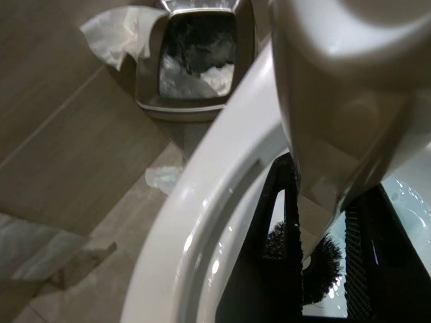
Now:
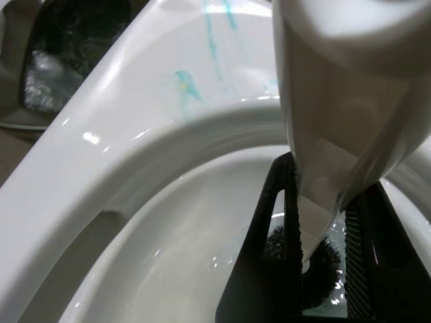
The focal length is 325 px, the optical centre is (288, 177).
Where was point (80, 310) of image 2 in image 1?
[235, 229]
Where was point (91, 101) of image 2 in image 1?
[255, 83]
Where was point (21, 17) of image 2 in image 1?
[157, 31]
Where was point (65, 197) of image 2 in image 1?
[246, 143]
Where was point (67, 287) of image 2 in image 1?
[233, 209]
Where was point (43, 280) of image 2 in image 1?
[227, 198]
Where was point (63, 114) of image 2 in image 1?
[238, 91]
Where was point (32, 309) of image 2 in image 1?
[220, 218]
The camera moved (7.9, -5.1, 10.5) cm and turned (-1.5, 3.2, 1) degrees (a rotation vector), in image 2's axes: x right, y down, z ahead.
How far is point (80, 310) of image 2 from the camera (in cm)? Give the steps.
Same point in image 1: (235, 229)
Lens distortion: small
Corrected for the turn = (235, 229) rotated by (1.5, -3.2, -1) degrees = (217, 222)
Parallax in x = 217 − 80 = 137 px
Pixels from centre = 217 − 288 = -71 px
Depth = (focal length × move right − pixels from centre × move ahead) ÷ parallax = (325 × 7.9 − (-71) × 10.5) ÷ 137 = (2567.5 − (-745.5)) ÷ 137 = 3313 ÷ 137 = 24.2 cm
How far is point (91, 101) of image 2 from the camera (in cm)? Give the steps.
Same point in image 1: (255, 83)
Lens distortion: small
Corrected for the turn = (255, 83) rotated by (1.5, -3.2, -1) degrees = (234, 74)
Parallax in x = 234 − 91 = 143 px
Pixels from centre = 234 − 288 = -54 px
Depth = (focal length × move right − pixels from centre × move ahead) ÷ parallax = (325 × 7.9 − (-54) × 10.5) ÷ 143 = (2567.5 − (-567)) ÷ 143 = 3134.5 ÷ 143 = 21.9 cm
